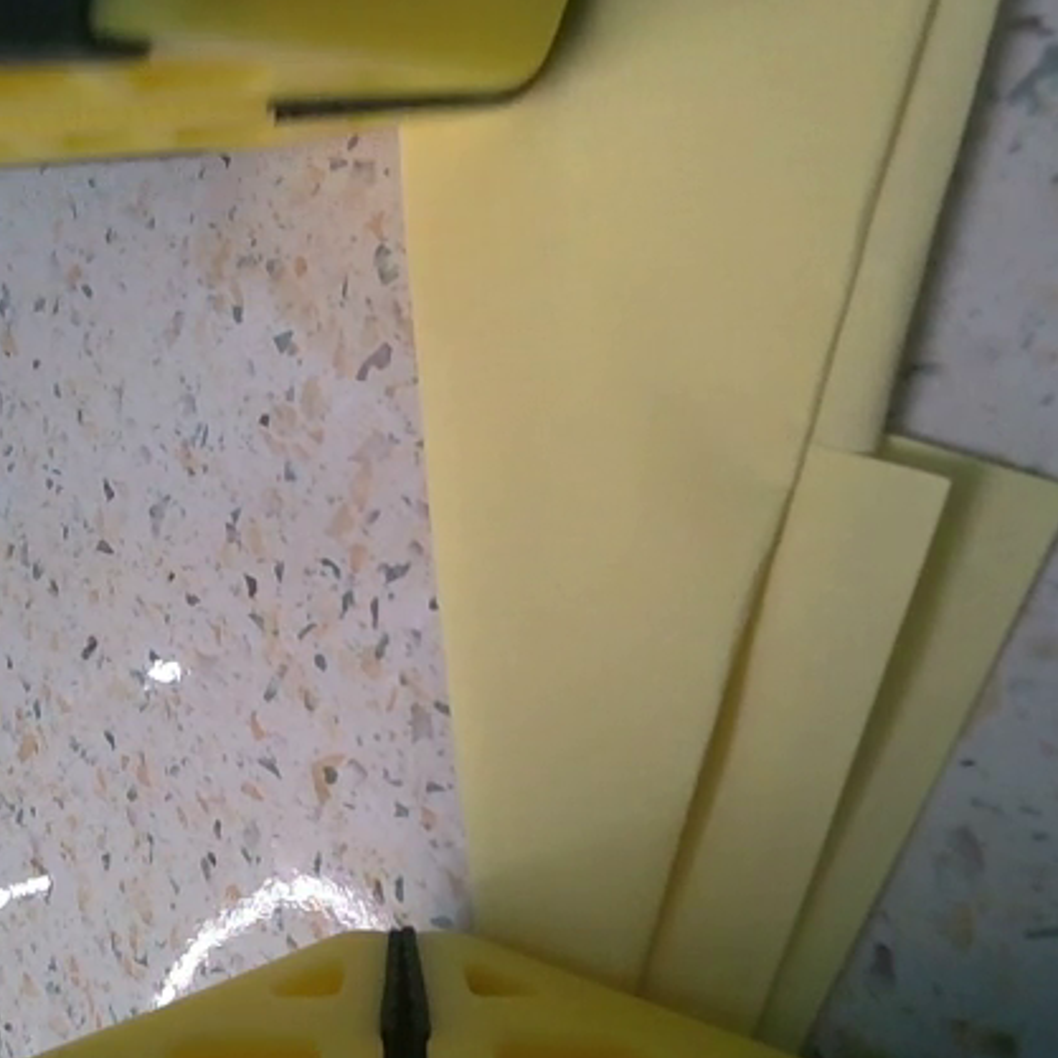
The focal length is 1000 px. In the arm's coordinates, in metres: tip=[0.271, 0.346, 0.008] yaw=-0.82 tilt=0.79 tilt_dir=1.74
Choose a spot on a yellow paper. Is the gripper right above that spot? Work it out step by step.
Yellow paper: pixel (858, 529)
Spot straight below the gripper: (437, 967)
Offset right in the image ~ 0.038 m
Offset up in the image ~ 0.041 m
Image right, in the arm's axes = (cos(yaw), sin(yaw)) = (cos(-0.82), sin(-0.82)) = (0.682, -0.731)
Image up, in the arm's axes = (-sin(yaw), cos(yaw)) = (0.731, 0.682)
Move = offset right * image right + offset up * image up = 0.038 * (0.682, -0.731) + 0.041 * (0.731, 0.682) = (0.056, 0.000) m
Goal = tip + move = (0.271, 0.346) + (0.056, 0.000) = (0.327, 0.346) m
Distance to move = sqrt(0.056**2 + 0.000**2) = 0.056 m
Lined up (within 0.02 m)? 0.056 >= 0.02, so no
